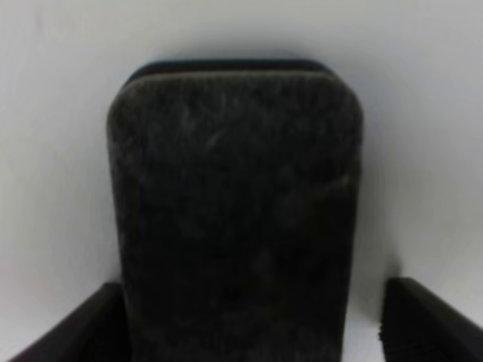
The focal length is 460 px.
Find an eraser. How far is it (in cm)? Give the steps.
Pixel: (234, 225)
Edge pixels: (115, 211), (356, 211)
Size in pixels = 356 - 115 = 241 px
True size ≈ 4.9 cm
Distance from the camera = focal length * true size / size in pixels = 460 * 4.9 / 241 = 9.4 cm
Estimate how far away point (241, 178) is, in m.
0.088
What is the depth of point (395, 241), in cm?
12.2
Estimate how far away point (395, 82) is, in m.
0.105
